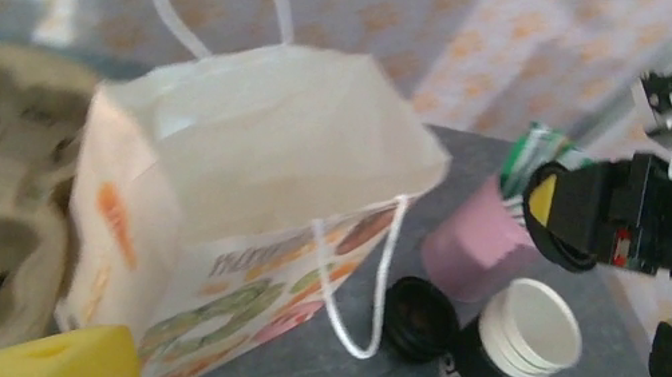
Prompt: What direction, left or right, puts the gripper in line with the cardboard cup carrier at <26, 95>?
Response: Left

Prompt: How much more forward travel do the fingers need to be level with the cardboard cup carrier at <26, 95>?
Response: 297 millimeters

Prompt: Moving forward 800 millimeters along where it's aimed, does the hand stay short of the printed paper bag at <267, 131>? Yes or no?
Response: No

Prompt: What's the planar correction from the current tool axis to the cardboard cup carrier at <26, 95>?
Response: Left: 274 millimeters and down: 59 millimeters

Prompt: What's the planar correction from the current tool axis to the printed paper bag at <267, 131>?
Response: Left: 100 millimeters and down: 96 millimeters

